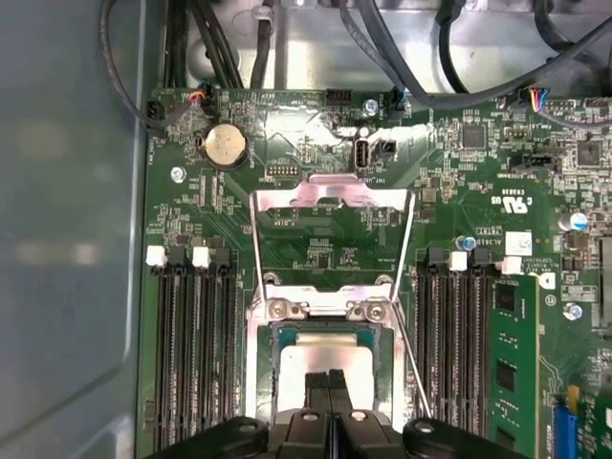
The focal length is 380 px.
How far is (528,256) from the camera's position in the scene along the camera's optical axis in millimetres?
185

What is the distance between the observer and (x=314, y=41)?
20.5cm

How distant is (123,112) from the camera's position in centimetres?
16.9

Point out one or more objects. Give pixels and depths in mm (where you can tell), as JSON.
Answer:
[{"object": "socket", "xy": [260, 363], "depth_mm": 180}, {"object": "cover", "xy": [330, 189]}, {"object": "chip", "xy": [320, 357], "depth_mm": 174}, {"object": "green board", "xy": [316, 143], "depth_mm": 188}]

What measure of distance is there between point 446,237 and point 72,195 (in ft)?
0.529

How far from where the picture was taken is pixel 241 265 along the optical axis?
0.606ft

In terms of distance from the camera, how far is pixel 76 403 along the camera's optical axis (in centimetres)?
13.7

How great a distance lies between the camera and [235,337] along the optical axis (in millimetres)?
181

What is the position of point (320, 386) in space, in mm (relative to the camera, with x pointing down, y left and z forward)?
(57, -6, 142)

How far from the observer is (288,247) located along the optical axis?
0.608 feet

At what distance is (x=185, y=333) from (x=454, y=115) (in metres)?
0.170

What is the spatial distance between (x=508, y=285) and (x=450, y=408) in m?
0.065

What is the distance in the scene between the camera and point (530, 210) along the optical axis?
0.611ft

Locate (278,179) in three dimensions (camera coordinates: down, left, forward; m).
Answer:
(-0.027, 0.012, 0.187)

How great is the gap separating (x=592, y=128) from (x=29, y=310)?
0.821 feet

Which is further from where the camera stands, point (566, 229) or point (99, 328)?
point (566, 229)

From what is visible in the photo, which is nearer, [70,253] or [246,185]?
[70,253]

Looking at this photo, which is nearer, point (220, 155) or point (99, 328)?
point (99, 328)
